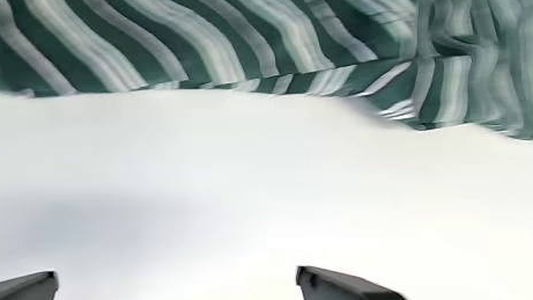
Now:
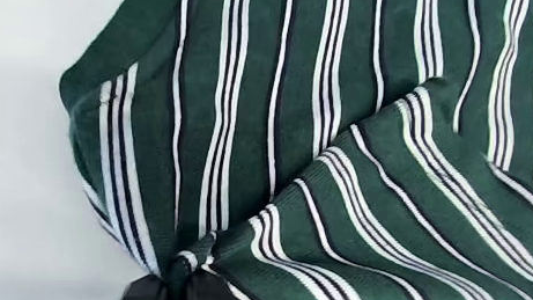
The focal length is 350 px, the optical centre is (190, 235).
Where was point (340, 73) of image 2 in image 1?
out of view
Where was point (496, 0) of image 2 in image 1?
out of view
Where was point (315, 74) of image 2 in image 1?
out of view
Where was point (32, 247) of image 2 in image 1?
out of view
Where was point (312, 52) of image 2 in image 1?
out of view
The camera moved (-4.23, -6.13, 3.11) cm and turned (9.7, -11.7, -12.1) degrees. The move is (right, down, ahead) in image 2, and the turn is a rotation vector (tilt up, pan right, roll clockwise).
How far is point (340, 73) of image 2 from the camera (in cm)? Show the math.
Same point in image 1: out of view, so can't triangulate
Depth ~ 14.1 cm
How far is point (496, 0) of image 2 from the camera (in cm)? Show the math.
Same point in image 1: out of view, so can't triangulate
Depth ~ 14.9 cm
